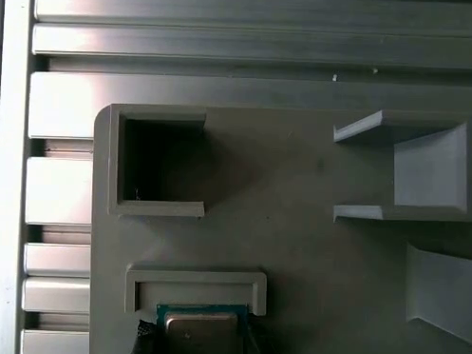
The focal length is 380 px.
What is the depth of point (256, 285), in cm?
15.4
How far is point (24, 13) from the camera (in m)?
0.176
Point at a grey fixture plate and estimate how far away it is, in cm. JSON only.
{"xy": [270, 174], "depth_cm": 16.8}
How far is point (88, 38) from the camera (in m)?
0.176
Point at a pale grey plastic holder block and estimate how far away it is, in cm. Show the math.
Location: (432, 144)
Endpoints: (403, 219), (405, 112)
Span in the image = sqrt((405 - 403)**2 + (219 - 112)**2) = 107 px
Real span ~ 3.7 cm
Depth = focal length * real span / span in the image = 380 * 3.7 / 107 = 13.1 cm
